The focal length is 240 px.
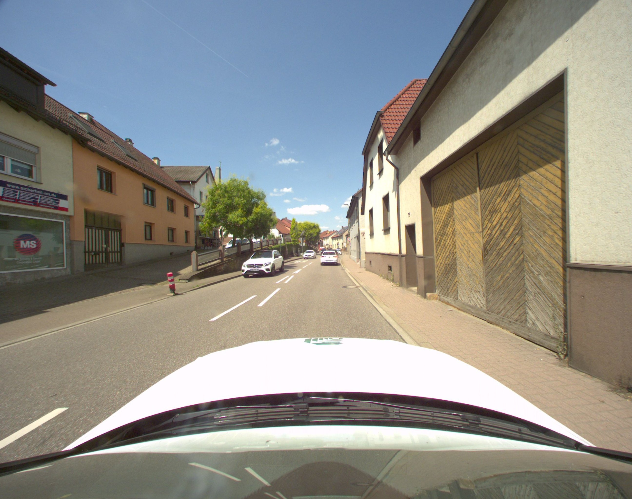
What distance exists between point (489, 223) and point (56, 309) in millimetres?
11123

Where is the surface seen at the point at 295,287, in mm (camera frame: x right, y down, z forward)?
(-1011, 1602, 9694)

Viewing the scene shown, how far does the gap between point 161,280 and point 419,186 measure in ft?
41.7

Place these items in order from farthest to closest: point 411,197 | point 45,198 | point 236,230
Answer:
point 236,230 > point 45,198 > point 411,197

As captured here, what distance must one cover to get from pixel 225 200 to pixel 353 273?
1062cm

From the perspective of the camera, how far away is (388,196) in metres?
10.1

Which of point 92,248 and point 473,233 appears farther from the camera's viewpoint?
point 92,248

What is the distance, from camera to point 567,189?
2.71m

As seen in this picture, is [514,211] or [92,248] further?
[92,248]

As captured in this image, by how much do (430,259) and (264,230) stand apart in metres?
17.0

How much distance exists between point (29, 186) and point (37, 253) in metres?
2.69

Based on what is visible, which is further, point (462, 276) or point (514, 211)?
point (462, 276)

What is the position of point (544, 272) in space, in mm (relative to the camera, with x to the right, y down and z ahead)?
(3179, 334, 3361)

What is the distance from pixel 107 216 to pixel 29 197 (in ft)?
14.2

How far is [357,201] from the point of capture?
20.9m

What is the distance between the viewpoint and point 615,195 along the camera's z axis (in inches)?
89.4

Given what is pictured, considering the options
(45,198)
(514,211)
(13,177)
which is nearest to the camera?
(514,211)

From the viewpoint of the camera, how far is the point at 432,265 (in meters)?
6.68

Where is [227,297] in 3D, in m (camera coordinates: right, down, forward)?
(-3.24, 1.69, 8.23)

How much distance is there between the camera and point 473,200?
4.90 m

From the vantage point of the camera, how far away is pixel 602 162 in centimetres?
237

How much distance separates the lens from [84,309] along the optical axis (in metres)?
6.82

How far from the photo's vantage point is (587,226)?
8.21 feet
